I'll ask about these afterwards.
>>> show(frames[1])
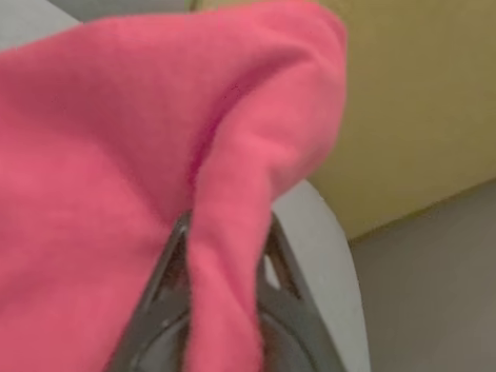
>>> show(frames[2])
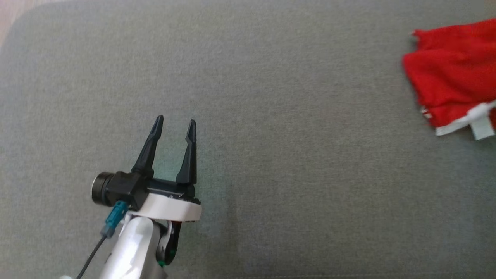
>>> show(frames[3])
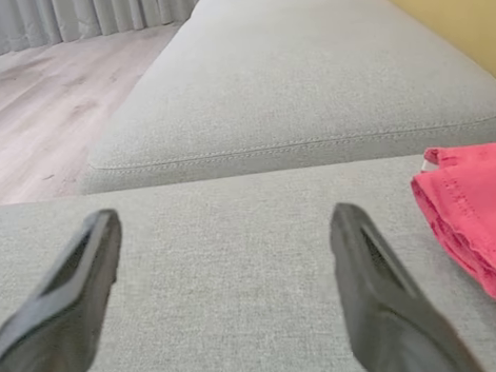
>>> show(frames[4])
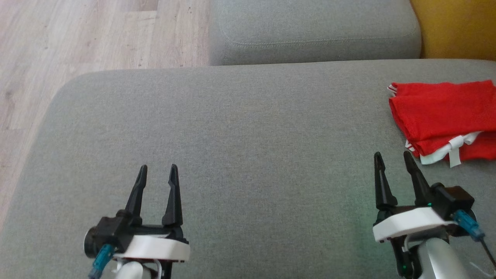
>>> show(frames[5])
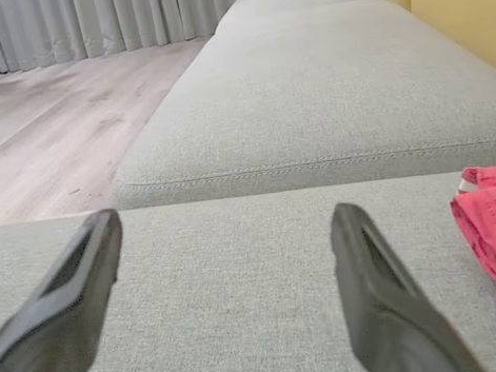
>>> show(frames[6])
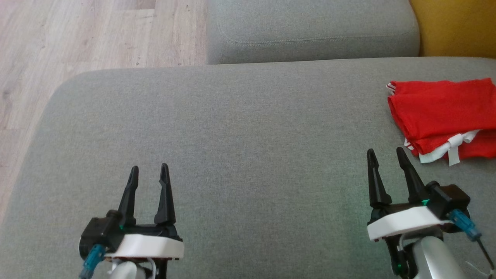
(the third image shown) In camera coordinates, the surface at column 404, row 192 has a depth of 36.5 cm.
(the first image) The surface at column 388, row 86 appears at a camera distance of 42.5 cm.
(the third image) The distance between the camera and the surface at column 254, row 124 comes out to 61.6 cm.
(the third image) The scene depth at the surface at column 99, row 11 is 365.0 cm.
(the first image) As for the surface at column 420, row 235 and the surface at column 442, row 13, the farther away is the surface at column 420, row 235.
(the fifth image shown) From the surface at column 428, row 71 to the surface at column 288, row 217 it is 44.0 cm.
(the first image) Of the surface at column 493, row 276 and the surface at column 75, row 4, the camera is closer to the surface at column 75, row 4.
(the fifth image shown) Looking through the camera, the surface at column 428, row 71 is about 72.8 cm away.
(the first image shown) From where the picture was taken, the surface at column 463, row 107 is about 43.9 cm away.
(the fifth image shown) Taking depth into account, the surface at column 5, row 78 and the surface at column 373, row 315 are 402.7 cm apart.
